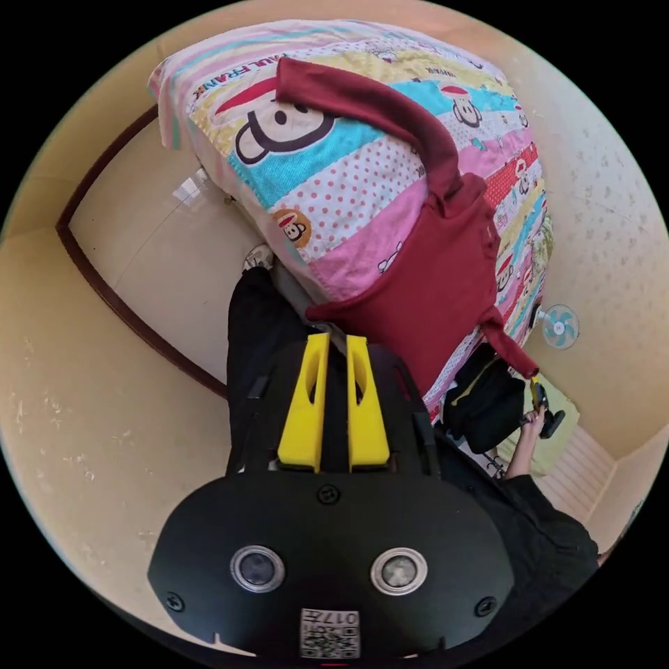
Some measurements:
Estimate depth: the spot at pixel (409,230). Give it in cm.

33.0

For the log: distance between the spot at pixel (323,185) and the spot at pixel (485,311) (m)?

0.647

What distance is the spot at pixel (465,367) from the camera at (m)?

0.738

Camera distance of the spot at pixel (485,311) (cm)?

56.8

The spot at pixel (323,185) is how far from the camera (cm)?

23.0

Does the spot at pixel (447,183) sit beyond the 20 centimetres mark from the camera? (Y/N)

Y

